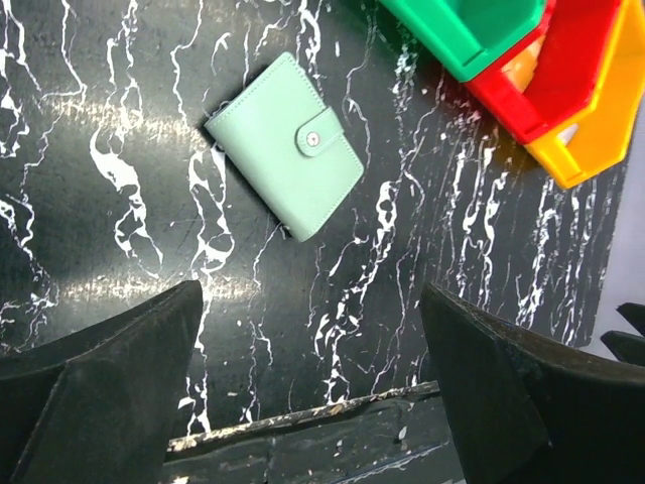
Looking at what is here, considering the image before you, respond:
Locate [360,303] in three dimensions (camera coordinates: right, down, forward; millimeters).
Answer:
(40, 51, 349)

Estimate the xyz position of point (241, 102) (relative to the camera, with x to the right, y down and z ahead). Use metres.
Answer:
(-0.044, -0.086, 0.237)

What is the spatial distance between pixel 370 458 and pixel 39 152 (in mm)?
384

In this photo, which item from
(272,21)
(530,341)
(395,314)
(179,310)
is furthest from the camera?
(395,314)

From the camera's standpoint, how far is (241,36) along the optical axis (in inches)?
9.86

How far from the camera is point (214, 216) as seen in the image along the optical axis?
0.851 ft

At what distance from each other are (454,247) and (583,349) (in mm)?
461

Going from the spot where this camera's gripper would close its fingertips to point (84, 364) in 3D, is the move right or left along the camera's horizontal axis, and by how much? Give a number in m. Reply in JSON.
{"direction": "left", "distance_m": 0.041}

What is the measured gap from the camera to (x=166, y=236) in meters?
0.244

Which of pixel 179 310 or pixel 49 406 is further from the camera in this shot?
pixel 179 310

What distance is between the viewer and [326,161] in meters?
0.281

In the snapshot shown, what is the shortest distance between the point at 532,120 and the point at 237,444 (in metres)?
0.400

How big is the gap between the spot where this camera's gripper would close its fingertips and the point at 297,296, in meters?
0.162

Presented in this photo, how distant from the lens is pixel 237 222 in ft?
0.884

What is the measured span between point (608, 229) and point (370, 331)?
0.549 m

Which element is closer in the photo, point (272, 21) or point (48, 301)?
point (48, 301)

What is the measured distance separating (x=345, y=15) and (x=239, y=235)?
0.182 metres

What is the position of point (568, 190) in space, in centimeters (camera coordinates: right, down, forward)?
(36.1, -7.8, 55.6)

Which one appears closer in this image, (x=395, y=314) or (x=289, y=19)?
(x=289, y=19)

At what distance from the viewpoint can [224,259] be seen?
26.8 centimetres

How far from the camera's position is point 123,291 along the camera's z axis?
23.4 centimetres

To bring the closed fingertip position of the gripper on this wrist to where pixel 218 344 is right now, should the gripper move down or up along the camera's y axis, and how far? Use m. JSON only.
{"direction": "down", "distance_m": 0.051}

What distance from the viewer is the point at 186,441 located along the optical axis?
10.89 inches

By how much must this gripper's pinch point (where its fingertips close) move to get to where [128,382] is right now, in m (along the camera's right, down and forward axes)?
(-0.041, 0.013, -0.060)

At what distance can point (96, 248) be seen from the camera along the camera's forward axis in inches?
8.72

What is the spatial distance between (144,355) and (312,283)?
22.2 cm

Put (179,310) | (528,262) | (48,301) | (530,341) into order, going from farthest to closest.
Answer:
(528,262)
(48,301)
(179,310)
(530,341)
